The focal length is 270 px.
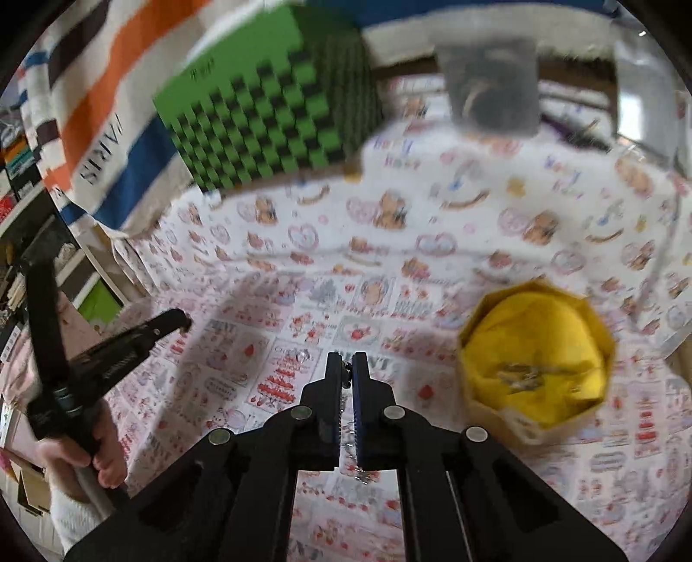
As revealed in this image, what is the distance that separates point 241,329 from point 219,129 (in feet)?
0.678

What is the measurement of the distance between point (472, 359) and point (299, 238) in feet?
0.662

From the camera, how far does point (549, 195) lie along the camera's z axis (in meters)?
0.145

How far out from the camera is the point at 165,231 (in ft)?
1.192

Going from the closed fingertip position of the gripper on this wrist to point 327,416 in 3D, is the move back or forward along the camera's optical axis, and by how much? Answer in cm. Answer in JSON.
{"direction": "back", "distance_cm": 5.5}

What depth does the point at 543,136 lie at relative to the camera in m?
0.140

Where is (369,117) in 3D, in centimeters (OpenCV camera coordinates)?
(2.1, -15.9, 20.5)

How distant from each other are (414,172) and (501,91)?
99mm

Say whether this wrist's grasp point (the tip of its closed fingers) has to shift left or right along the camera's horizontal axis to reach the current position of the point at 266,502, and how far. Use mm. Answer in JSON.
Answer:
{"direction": "left", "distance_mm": 18}

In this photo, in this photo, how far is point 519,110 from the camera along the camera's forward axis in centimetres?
13.0

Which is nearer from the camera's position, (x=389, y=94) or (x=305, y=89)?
(x=305, y=89)

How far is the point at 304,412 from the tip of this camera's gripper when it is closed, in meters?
0.057

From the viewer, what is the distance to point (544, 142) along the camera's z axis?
0.133m

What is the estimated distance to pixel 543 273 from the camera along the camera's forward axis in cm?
20.1

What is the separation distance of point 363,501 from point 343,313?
172 mm

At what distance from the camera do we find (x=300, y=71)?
0.413ft

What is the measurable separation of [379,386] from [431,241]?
0.546 ft

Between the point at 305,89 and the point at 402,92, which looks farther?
the point at 402,92

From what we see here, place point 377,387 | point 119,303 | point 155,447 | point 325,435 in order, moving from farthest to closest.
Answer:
point 119,303 > point 155,447 > point 377,387 > point 325,435

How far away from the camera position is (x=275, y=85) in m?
0.137

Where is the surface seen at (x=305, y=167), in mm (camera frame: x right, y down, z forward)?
(-32, -96, 189)

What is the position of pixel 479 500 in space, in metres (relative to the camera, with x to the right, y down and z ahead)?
(0.029, 0.046, 0.039)

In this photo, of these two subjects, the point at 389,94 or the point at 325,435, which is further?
the point at 389,94

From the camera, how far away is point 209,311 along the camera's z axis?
12.68 inches

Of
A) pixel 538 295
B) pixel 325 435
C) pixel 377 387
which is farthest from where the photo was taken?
pixel 538 295

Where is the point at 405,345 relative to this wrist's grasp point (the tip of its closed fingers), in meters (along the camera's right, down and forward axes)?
(0.050, 0.010, 0.089)

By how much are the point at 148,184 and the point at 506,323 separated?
453 mm
